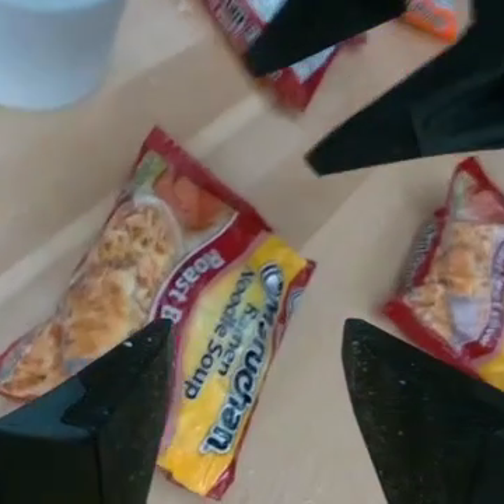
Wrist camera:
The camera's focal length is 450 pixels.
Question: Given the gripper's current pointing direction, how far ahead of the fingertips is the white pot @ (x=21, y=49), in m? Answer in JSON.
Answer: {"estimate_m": 0.116}

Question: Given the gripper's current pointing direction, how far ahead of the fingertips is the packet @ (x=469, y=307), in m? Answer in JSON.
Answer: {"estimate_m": 0.157}

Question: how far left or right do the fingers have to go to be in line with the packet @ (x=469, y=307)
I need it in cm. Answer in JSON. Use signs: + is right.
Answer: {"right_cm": 14.8}

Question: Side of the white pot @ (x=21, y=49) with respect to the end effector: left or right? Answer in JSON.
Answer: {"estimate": "left"}

